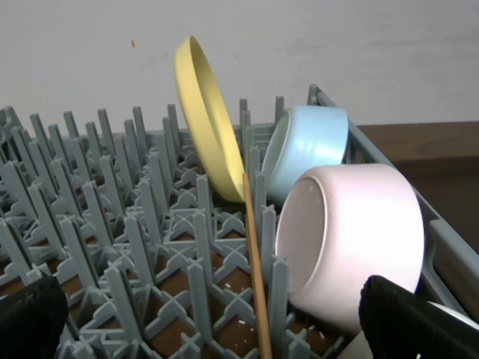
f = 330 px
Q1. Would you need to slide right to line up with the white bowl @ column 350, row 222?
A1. yes

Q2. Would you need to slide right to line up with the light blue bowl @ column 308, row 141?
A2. yes

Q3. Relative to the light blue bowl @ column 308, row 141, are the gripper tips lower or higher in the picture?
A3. lower

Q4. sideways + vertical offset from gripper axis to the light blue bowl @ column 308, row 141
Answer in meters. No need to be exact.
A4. right 0.09 and down 0.02

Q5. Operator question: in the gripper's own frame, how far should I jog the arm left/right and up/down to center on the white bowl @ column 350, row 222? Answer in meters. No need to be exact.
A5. right 0.08 and down 0.03

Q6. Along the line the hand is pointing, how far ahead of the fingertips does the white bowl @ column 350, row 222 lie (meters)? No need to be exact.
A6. 0.08

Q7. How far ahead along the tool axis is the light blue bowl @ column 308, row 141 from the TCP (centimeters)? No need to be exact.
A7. 20

